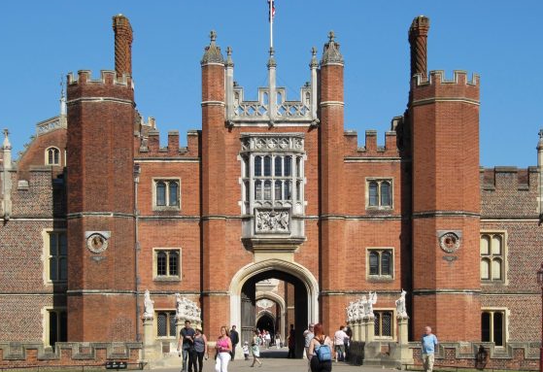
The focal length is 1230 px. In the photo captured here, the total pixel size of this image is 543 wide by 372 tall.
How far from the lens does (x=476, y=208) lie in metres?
46.6

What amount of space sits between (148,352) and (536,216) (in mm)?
17457

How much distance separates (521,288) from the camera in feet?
158

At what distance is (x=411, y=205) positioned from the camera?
47282 mm

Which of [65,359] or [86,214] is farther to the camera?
[86,214]

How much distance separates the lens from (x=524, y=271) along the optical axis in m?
48.1

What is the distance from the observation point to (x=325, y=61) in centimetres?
4714

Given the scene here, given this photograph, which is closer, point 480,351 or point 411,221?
point 480,351

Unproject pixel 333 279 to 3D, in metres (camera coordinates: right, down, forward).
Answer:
(2.36, 3.54, 46.87)

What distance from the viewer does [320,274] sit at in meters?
47.3

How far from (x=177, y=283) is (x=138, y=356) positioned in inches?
329

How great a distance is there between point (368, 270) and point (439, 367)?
845 cm

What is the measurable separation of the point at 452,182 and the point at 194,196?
9.82 meters

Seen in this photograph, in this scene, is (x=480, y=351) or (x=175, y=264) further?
(x=175, y=264)

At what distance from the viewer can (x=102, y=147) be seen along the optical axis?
152 ft

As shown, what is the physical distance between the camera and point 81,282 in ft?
150

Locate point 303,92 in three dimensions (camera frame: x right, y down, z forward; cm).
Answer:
(124, -360, 4769)

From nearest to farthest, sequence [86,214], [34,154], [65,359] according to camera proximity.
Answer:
1. [65,359]
2. [86,214]
3. [34,154]

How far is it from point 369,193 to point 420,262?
3.40 metres

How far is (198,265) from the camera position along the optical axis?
47.4 metres

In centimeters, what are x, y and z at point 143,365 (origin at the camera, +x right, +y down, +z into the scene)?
(-400, 561, 3859)

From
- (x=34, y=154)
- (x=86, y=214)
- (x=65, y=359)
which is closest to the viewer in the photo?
(x=65, y=359)

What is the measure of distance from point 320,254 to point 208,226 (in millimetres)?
4408
